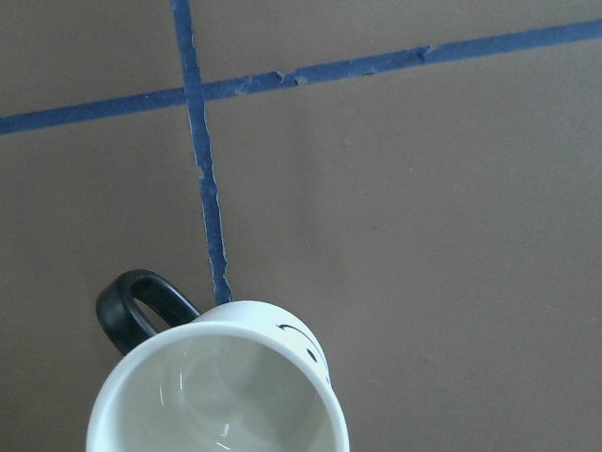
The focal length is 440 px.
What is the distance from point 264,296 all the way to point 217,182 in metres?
0.069

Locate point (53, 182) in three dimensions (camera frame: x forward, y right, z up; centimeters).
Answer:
(24.9, -14.1, 2.6)

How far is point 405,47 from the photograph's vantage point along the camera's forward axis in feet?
0.795

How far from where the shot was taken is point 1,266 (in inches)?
9.81

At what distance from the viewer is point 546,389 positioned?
239 millimetres

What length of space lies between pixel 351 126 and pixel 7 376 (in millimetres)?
242

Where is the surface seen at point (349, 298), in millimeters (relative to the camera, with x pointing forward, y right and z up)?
(243, 27, -39)

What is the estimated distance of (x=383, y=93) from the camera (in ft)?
0.796

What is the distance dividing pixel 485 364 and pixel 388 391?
5.6 cm

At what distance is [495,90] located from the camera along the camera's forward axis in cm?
24.1

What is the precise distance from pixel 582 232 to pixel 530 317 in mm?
55

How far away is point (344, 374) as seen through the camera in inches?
9.56

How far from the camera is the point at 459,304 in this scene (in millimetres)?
241

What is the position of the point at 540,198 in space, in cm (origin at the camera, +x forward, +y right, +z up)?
(24.0, 13.1, 1.7)

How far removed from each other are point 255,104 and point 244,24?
0.045 metres

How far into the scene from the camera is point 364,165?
243 millimetres

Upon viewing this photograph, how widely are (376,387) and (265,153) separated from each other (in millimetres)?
144

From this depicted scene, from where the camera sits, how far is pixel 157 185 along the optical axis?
24.7 cm
